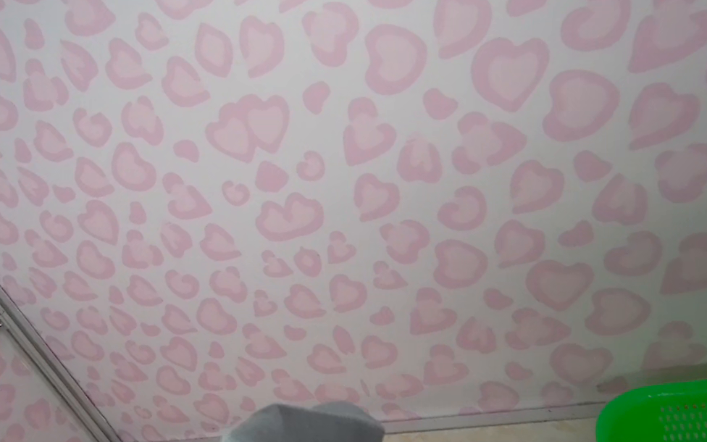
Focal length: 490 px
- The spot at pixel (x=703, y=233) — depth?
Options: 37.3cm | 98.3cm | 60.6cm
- 60.6cm
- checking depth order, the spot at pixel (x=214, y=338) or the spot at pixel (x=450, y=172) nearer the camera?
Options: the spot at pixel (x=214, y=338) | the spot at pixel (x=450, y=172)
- the spot at pixel (x=450, y=172)
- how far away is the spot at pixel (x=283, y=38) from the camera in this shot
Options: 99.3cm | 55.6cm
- 55.6cm
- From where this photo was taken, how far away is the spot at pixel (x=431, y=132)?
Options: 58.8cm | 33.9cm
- 58.8cm
